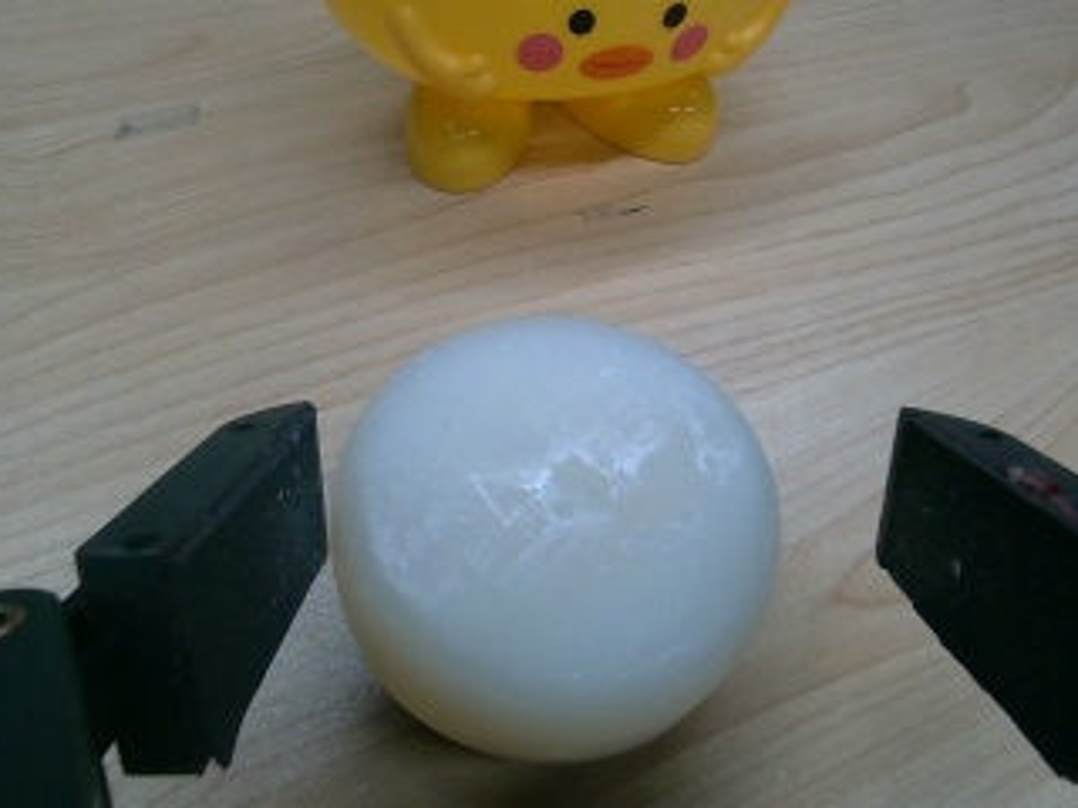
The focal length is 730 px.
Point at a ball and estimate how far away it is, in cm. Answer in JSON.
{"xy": [554, 536], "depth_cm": 9.7}
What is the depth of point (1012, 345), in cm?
17.6
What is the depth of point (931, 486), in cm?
8.4
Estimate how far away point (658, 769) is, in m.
0.116
